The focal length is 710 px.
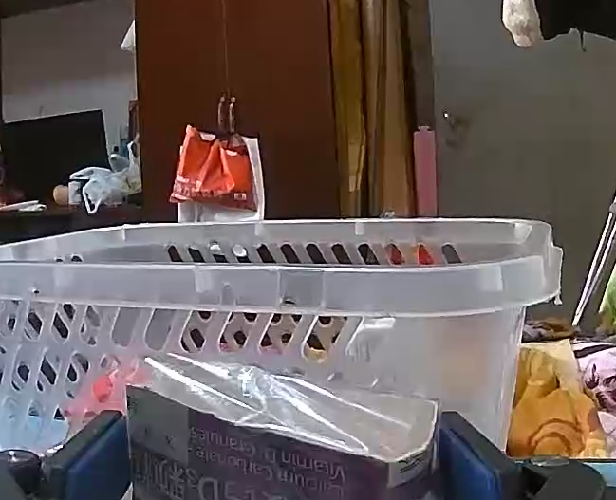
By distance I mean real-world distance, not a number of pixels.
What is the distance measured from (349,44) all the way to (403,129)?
40.6 cm

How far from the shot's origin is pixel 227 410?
0.408ft

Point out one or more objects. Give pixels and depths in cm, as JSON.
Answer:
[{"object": "darker purple carton", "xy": [289, 496], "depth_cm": 11.8}]

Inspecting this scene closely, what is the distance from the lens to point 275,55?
249.7cm

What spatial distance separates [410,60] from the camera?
2.765 metres

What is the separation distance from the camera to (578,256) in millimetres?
2604

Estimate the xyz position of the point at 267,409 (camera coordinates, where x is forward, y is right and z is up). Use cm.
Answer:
(12.4, -0.7, -2.8)

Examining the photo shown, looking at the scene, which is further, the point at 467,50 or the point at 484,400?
the point at 467,50

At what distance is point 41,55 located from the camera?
321.4 centimetres

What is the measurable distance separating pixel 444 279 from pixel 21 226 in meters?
2.985

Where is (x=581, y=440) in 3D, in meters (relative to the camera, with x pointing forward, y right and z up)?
(0.914, 0.383, -0.264)

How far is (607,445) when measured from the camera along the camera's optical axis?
897 millimetres

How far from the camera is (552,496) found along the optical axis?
0.085m

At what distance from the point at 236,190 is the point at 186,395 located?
2.398 metres

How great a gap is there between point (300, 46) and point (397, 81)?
18.35 inches

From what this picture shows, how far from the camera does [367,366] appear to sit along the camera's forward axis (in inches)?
9.24

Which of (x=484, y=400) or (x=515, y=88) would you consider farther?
(x=515, y=88)

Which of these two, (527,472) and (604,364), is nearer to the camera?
(527,472)
